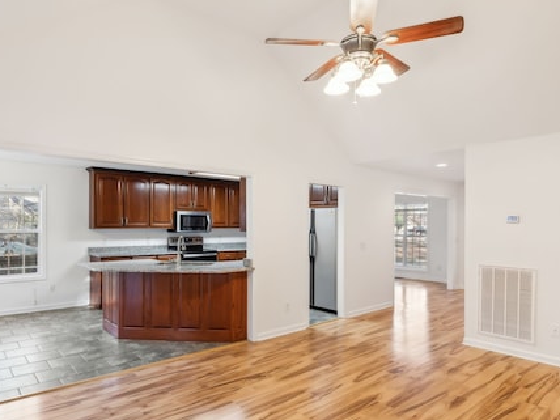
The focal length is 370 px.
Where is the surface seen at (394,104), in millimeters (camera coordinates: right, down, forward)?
(1318, -1207, 4403)

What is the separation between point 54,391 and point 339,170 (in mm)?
4313

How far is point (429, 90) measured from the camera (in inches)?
158

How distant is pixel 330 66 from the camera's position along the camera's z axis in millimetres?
2817

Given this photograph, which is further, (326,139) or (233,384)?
(326,139)

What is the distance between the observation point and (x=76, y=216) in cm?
646

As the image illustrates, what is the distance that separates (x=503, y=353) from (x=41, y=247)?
681 cm

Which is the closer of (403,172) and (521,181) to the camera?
(521,181)

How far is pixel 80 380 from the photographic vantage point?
3.30 metres

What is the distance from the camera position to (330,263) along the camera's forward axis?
5875 mm

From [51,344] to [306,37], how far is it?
14.7 ft

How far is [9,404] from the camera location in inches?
111

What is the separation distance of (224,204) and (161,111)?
4243 mm

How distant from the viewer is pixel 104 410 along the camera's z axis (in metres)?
2.77

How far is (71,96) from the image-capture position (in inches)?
127

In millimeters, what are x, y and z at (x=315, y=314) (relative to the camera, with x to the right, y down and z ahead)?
(569, 1662, 5805)

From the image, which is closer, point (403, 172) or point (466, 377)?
point (466, 377)

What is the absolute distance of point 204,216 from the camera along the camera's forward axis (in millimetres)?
7472

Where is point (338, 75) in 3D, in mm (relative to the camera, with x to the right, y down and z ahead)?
(380, -871, 2504)

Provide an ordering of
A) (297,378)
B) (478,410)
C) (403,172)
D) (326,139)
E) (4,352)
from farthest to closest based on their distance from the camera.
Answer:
(403,172)
(326,139)
(4,352)
(297,378)
(478,410)

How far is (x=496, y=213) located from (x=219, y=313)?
3.41 meters

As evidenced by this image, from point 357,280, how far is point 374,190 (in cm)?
151

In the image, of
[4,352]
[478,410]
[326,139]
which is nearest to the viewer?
[478,410]
